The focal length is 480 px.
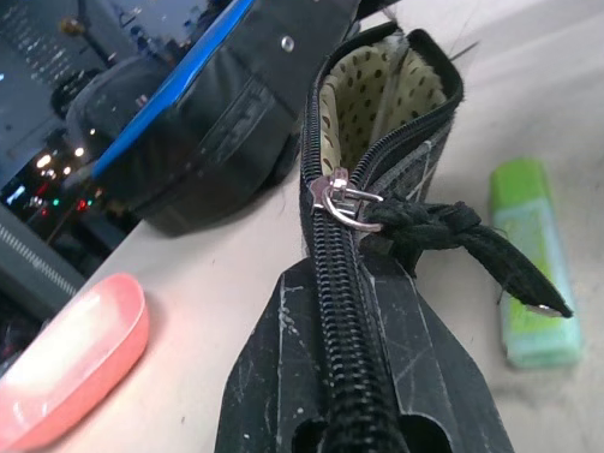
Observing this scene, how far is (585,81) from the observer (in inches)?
10.79

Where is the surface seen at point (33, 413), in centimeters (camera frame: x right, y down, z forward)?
(-19.4, 13.6, 32.8)

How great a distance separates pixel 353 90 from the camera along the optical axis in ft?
0.531

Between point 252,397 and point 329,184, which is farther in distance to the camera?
point 329,184

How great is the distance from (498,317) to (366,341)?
0.463 feet

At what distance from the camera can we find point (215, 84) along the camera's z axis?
0.377 meters

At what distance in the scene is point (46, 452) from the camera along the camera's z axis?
317 mm

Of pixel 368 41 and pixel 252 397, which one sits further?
pixel 368 41

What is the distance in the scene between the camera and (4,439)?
30.6 centimetres

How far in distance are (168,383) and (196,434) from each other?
6.3cm

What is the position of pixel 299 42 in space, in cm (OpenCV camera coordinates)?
(-0.2, -17.3, 45.2)

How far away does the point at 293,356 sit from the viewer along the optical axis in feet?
0.214

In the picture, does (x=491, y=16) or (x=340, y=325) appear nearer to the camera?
(x=340, y=325)

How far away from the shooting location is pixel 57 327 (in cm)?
39.0

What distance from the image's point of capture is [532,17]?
38.2cm

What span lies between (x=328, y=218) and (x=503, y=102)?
268 mm

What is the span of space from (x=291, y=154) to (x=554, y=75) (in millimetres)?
207

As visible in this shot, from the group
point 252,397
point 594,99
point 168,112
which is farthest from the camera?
point 168,112

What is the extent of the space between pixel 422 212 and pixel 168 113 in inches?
12.03

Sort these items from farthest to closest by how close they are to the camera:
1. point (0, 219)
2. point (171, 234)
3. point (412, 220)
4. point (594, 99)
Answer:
point (0, 219) > point (171, 234) > point (594, 99) > point (412, 220)

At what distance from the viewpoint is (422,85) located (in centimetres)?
15.5

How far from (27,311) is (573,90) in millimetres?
884

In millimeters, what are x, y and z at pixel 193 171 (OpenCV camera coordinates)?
(-89, -45, 390)
